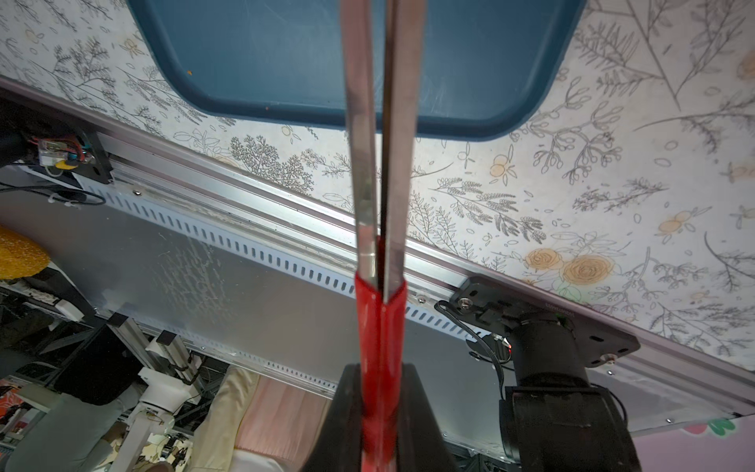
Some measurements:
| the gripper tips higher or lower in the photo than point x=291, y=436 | higher |
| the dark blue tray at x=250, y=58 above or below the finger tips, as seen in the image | above |
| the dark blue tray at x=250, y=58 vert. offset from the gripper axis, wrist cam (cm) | up by 10.8 |
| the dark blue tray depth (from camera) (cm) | 18.8 |
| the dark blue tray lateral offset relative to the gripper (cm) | left by 8.9 |
